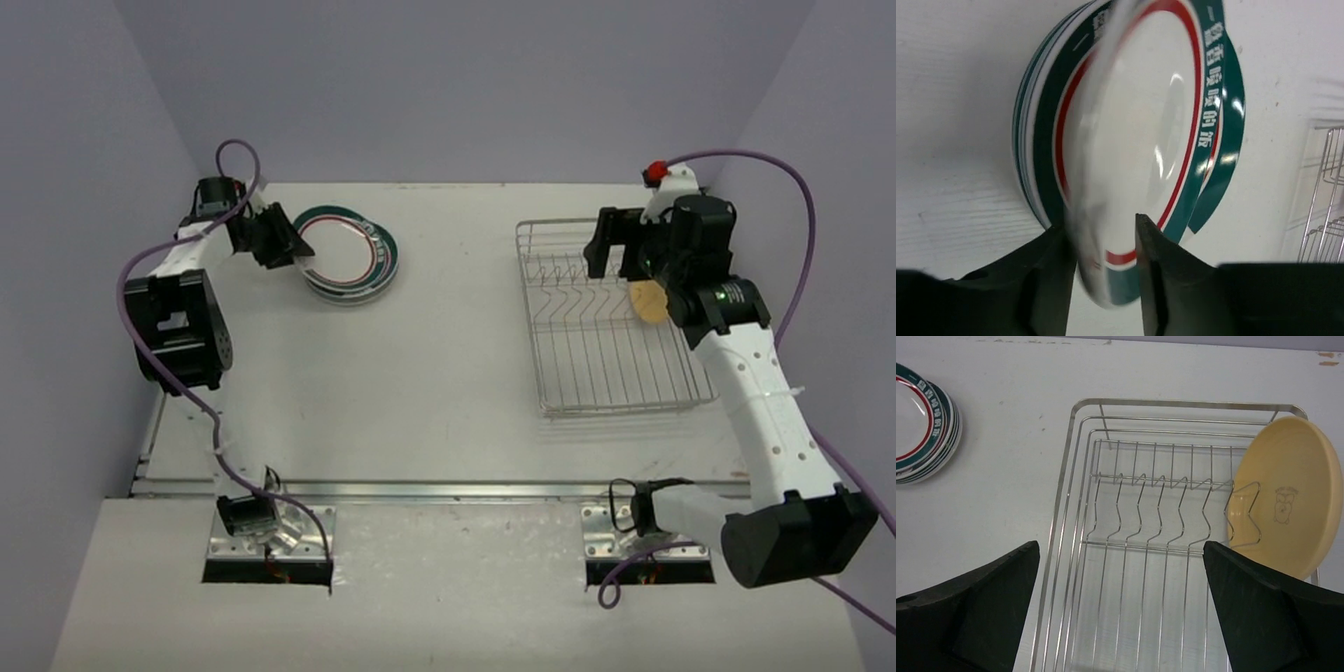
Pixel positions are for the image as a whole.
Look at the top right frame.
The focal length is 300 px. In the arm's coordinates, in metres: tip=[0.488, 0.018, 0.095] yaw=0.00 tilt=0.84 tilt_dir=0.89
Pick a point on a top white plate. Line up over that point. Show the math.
Top white plate: at (1138, 121)
Where the gripper would land: (1069, 199)
Error right in the image ≈ 0.079 m
Error up in the image ≈ 0.041 m
Image right, in the arm's axes = (cos(yaw), sin(yaw)) = (cos(0.00), sin(0.00)) = (1.000, 0.000)
Image up, in the arm's axes = (-sin(yaw), cos(yaw)) = (0.000, 1.000)
Move = error right * image right + error up * image up = 0.079 * (1.000, 0.000) + 0.041 * (0.000, 1.000) = (0.079, 0.041) m
Goal = tip + move = (0.488, 0.018) + (0.079, 0.041) = (0.567, 0.059) m
Length of the move = sqrt(0.079^2 + 0.041^2) = 0.089 m
Lined up before the move (within 0.02 m)? 0.089 >= 0.02, so no
